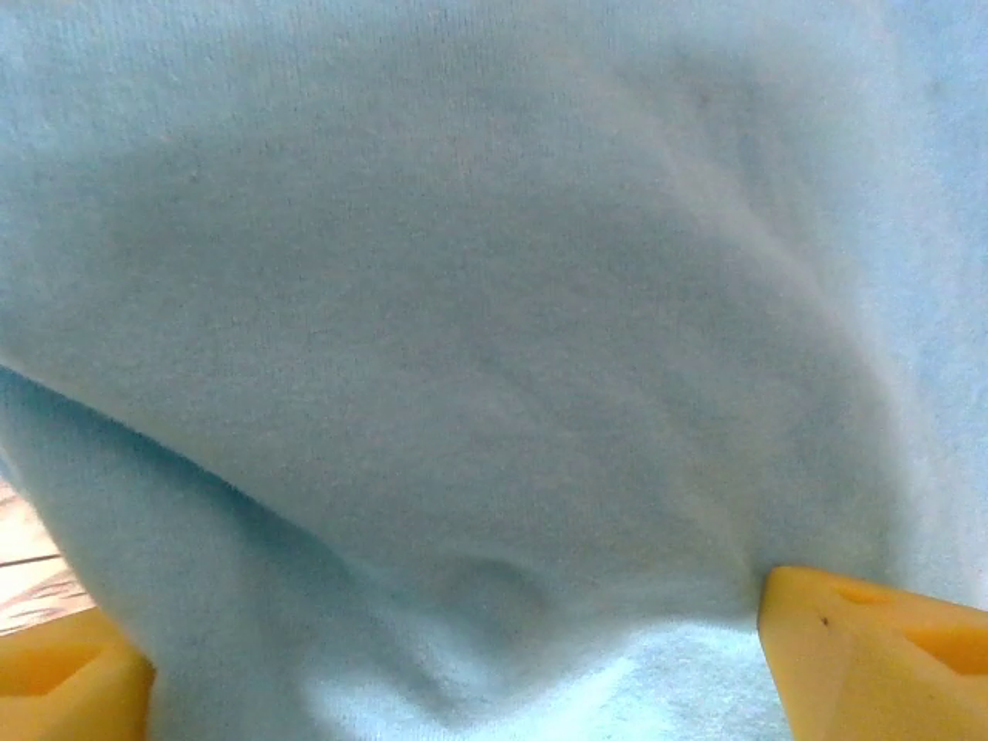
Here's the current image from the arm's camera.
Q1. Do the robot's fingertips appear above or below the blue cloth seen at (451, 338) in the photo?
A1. below

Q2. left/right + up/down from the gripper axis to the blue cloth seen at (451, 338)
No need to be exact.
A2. left 0.01m / up 0.04m

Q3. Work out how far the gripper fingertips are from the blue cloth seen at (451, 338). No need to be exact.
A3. 0.04m

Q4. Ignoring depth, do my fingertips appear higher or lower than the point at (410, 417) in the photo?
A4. lower

